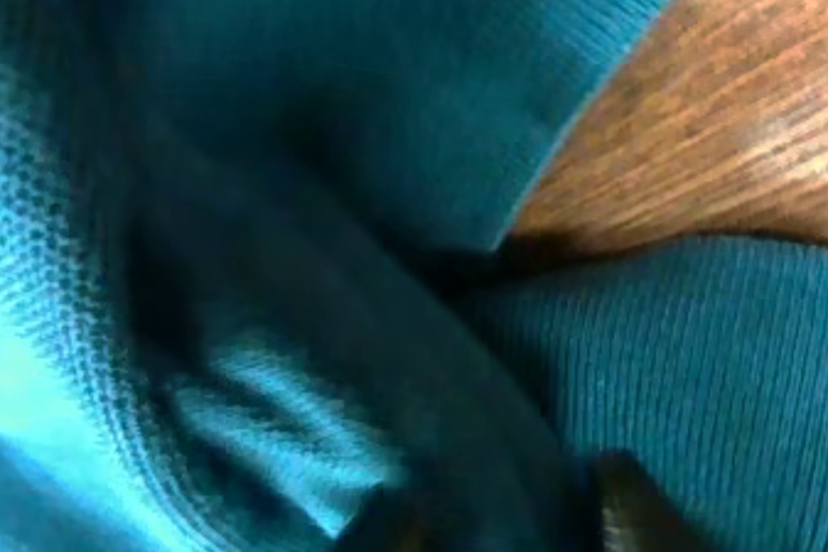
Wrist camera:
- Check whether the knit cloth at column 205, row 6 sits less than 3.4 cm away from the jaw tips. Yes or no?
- no
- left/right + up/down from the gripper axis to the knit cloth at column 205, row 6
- left: 4.1 cm; up: 5.1 cm
